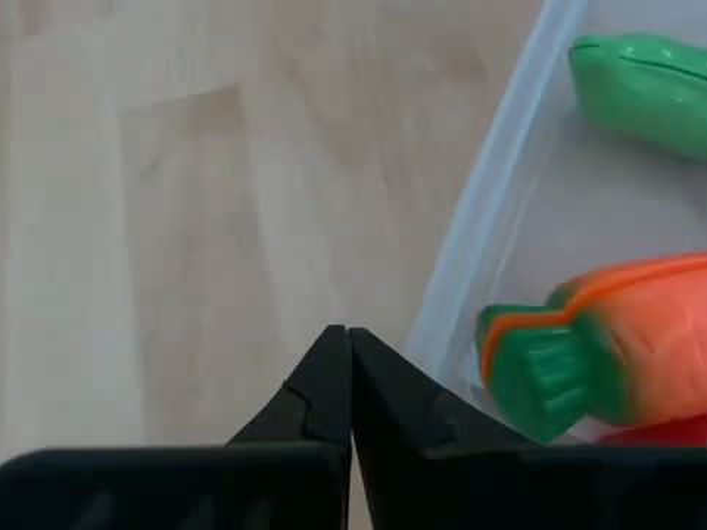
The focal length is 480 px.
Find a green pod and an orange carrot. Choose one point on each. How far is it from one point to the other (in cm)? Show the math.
Green pod: pixel (681, 89), depth ≈ 13.2 cm
Orange carrot: pixel (659, 346), depth ≈ 11.0 cm
Gap in the image plane ≈ 7.2 cm
Depth gap = 13.2 - 11.0 = 2.2 cm
Straight-line distance = sqrt(gap in the image plane^2 + depth gap^2) = sqrt(7.2^2 + 2.2^2) = 7.5 cm
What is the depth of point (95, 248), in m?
0.168
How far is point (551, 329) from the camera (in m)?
0.121
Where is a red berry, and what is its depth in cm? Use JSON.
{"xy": [673, 432], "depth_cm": 11.6}
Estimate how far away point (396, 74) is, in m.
0.175
